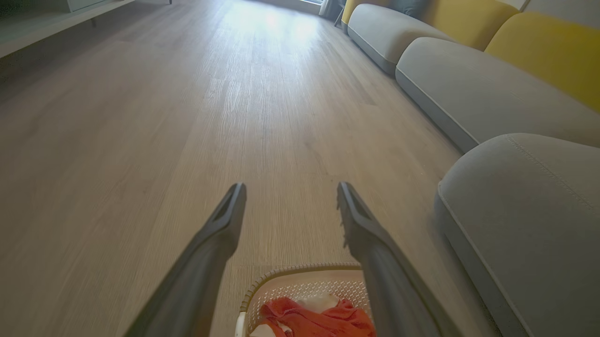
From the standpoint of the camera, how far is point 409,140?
3.585 feet

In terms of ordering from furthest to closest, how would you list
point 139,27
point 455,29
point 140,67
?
1. point 455,29
2. point 139,27
3. point 140,67

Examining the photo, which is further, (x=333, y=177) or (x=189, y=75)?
(x=189, y=75)

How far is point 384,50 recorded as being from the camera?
173.2 cm

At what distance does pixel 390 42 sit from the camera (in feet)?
5.498

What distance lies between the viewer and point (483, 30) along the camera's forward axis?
1.556 meters

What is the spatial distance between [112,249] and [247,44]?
4.975 feet

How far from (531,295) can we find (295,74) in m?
1.333

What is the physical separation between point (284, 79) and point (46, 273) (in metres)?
1.188

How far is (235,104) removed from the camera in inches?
39.28

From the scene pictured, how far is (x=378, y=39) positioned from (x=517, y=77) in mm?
1084

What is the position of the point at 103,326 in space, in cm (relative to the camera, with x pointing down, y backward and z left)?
(29.3, -38.1, 34.2)

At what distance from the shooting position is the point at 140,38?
4.266 ft

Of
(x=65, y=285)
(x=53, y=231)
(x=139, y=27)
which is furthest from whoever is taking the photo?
(x=139, y=27)

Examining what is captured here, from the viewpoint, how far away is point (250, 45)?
160.7 centimetres

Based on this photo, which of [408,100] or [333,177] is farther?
[408,100]

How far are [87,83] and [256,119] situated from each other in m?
0.683

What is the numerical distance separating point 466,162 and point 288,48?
1.519 m

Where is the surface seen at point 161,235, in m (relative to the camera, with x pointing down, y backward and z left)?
(0.173, -0.521, 0.315)

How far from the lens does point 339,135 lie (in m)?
0.992

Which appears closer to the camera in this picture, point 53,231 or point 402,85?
point 53,231

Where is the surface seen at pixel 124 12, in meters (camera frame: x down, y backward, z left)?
(-1.073, -1.592, 1.246)

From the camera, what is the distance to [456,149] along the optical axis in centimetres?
112.2
